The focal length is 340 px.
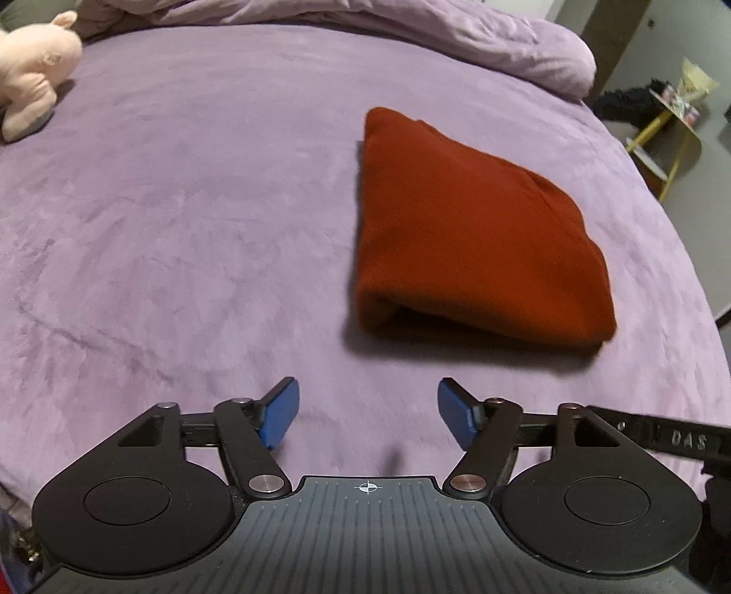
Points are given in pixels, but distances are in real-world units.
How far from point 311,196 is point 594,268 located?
255 millimetres

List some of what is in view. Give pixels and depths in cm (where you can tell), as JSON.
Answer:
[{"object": "rust-red fleece garment", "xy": [475, 238], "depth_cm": 22.6}, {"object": "pink plush toy", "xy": [36, 73]}, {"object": "purple velvety bedspread", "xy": [182, 228], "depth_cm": 25.0}]

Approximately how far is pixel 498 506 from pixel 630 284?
1.380 ft

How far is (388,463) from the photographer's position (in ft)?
0.617

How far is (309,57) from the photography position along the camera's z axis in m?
0.505

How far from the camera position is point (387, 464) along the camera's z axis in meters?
0.188

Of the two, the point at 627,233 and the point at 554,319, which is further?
the point at 627,233

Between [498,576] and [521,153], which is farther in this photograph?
[521,153]

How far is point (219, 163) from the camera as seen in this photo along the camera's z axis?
302mm

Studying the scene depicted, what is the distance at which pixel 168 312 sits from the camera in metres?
0.211

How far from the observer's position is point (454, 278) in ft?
0.670

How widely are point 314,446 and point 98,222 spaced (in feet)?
0.882

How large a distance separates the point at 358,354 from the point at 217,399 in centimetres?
9.5

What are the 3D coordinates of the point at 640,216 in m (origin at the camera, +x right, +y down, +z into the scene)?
(0.494, -0.155, 0.452)

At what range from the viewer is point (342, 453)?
0.186 m

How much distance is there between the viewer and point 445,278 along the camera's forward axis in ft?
0.663

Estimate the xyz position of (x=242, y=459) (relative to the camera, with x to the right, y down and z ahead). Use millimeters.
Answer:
(-28, 36, 68)

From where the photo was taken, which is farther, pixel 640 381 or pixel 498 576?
pixel 640 381
